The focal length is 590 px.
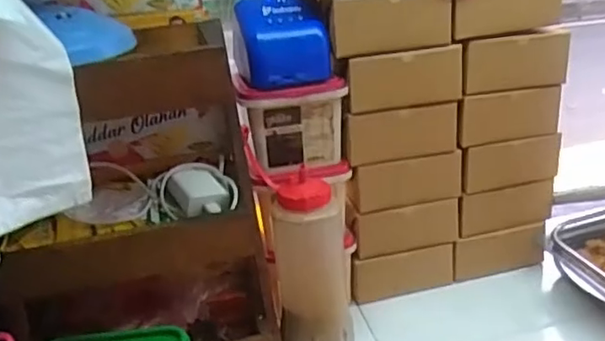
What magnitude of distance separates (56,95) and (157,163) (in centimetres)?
23.3

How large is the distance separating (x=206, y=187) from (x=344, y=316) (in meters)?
0.238

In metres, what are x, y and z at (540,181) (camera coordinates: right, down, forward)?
(0.330, 0.015, 0.814)

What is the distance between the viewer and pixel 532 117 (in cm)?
77.7

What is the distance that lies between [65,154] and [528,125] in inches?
22.50

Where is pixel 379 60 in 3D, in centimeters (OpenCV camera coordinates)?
(9.0, -12.8, 69.7)

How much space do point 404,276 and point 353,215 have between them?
12.0cm

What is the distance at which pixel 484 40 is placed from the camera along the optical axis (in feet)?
2.373

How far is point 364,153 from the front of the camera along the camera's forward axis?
2.436 feet

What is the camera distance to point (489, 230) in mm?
823

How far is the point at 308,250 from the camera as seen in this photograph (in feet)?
2.216

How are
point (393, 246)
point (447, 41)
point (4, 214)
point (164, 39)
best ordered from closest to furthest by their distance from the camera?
point (4, 214)
point (164, 39)
point (447, 41)
point (393, 246)

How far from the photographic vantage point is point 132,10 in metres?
0.641

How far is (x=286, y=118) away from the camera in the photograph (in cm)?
70.1

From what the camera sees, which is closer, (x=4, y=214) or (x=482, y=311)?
(x=4, y=214)

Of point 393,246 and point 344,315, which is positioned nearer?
point 344,315

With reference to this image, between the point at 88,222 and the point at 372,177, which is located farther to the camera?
the point at 372,177

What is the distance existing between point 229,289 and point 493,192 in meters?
0.377

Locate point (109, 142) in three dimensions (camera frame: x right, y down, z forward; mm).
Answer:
(-216, -31, 679)

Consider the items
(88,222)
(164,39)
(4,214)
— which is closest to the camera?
(4,214)

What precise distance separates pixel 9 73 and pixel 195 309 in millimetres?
369

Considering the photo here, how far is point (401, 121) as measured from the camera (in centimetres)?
73.6

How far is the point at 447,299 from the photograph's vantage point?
2.746ft
